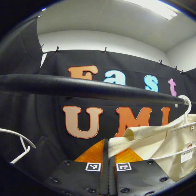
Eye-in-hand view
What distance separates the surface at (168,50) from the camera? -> The depth of the surface at (168,50) is 1232 mm.
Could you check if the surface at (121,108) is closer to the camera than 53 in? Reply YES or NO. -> YES
